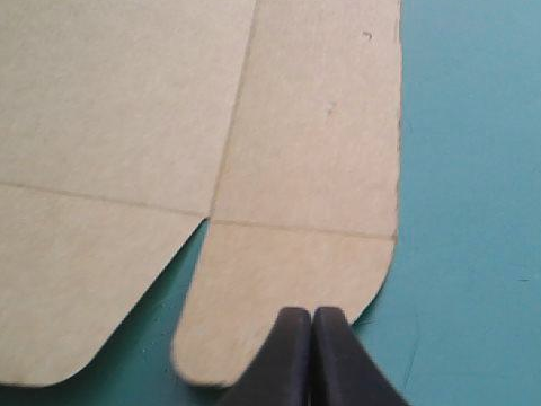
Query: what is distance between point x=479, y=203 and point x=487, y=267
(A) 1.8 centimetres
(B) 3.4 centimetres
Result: B
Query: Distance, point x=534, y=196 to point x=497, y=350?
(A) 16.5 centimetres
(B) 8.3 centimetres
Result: B
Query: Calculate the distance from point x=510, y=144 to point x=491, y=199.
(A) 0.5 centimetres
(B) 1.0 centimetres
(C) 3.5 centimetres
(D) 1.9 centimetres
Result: C
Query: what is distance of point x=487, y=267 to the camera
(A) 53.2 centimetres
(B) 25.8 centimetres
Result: B
